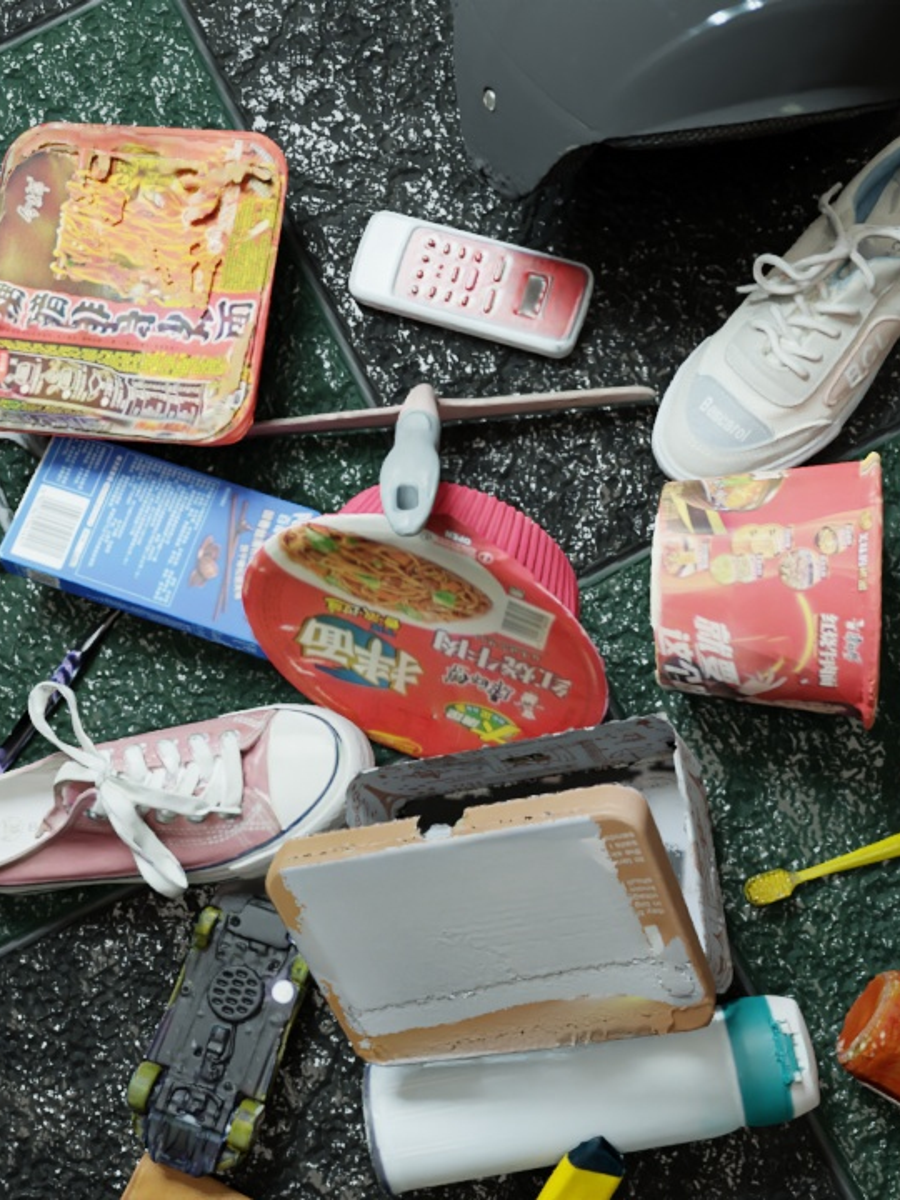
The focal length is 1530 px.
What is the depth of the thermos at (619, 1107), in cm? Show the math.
Edges: (366, 1136), (814, 1052)
Real span parallel to the image plane ≈ 23.0 cm
Span in the image = √((814 - 366)² + (1136 - 1052)²) = 456 px
Depth = focal length · real span / span in the image = 1530 · 23.0 / 456 = 77.2 cm
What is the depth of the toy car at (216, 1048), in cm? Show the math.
Edges: (260, 890), (161, 1164)
Real span parallel to the image plane ≈ 15.4 cm
Span in the image = √((260 - 161)² + (1164 - 890)²) = 291 px
Depth = focal length · real span / span in the image = 1530 · 15.4 / 291 = 81.0 cm
